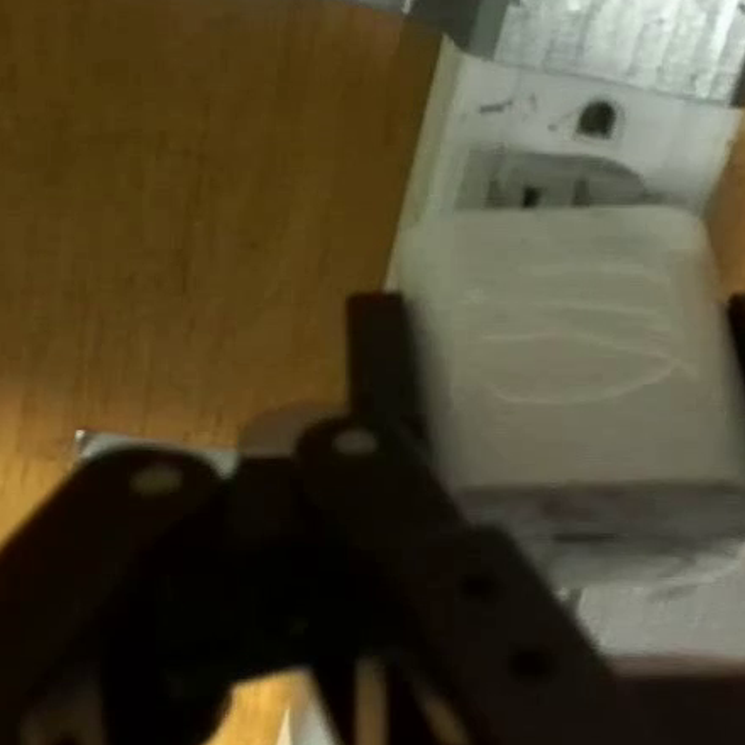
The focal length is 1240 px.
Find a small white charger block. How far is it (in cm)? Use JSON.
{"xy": [579, 373], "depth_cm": 15.4}
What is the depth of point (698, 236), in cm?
17.0
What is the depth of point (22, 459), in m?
0.230
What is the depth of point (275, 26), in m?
0.201
